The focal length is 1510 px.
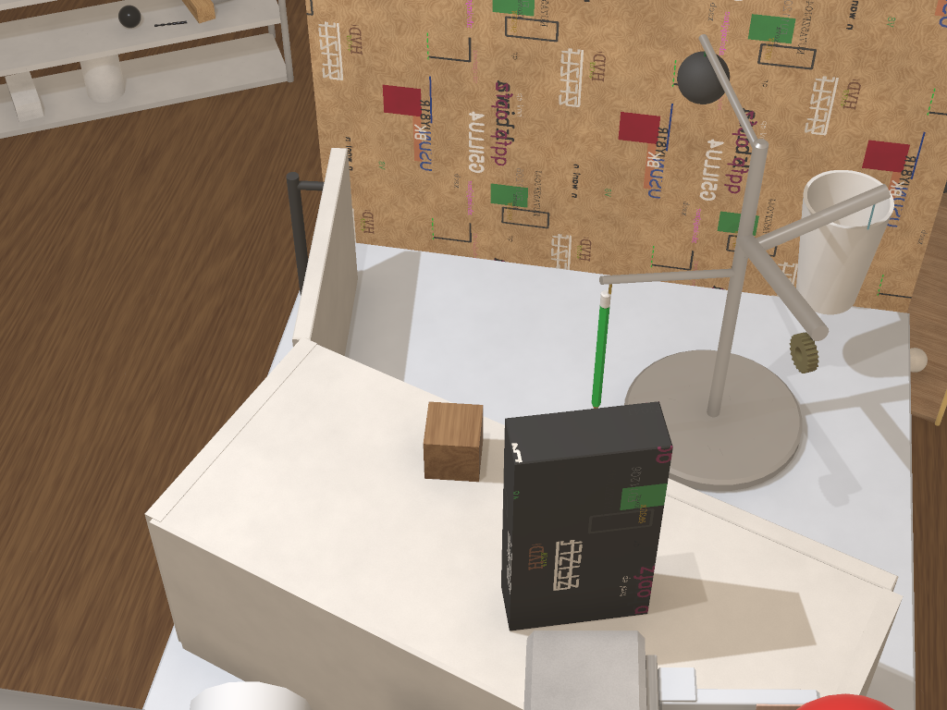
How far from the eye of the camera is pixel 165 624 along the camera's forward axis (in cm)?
214.3

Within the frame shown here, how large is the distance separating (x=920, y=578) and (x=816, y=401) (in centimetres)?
100.0

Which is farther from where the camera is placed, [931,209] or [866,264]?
[931,209]

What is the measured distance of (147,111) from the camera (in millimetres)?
2938

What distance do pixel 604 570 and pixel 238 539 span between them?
253 millimetres

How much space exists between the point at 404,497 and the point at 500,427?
3.61 inches

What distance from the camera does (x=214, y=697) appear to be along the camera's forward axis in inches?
29.10

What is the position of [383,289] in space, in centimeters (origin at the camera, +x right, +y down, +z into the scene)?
(-8.4, -6.1, 139.9)

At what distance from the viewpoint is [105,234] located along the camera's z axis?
8.853 ft

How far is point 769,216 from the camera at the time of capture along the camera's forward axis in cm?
140.5

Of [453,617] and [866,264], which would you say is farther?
[866,264]

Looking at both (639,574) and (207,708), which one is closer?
(207,708)

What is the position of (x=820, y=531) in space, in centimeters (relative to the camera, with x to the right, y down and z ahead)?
(27.9, 14.2, 121.1)

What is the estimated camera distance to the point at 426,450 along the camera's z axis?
3.355ft

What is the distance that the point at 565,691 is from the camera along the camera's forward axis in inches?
28.76

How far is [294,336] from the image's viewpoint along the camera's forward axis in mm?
1138

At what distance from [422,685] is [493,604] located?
0.07 metres

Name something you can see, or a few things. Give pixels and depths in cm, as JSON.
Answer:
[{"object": "pencil", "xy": [600, 348], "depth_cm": 117.1}, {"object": "cup", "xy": [836, 246], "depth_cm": 118.2}]
